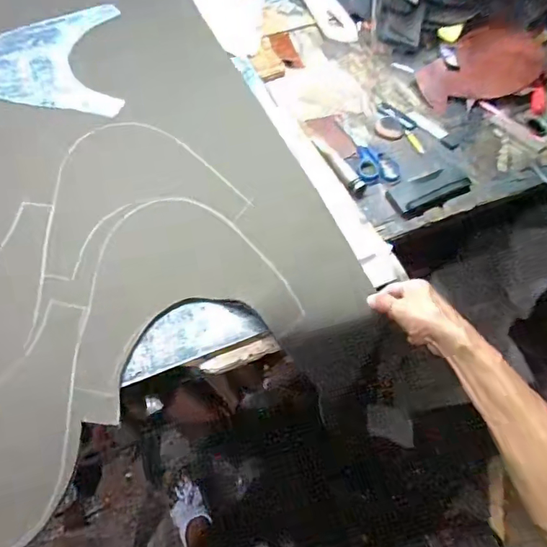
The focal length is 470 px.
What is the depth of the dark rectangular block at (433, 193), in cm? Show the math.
Edge pixels: (393, 208), (466, 174)
True size: about 13.7 cm
Size in pixels = sqrt((466 - 393)^2 + (208 - 174)^2) = 81 px
Depth = focal length * true size / size in pixels = 470 * 13.7 / 81 = 79.5 cm
